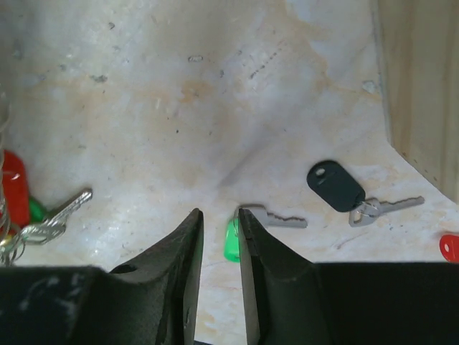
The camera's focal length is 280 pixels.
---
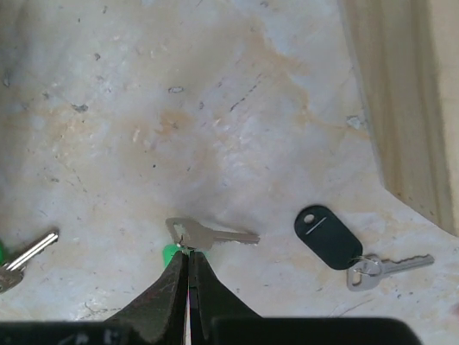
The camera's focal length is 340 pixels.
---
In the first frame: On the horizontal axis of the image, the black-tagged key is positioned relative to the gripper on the right.
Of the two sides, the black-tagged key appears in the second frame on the right.
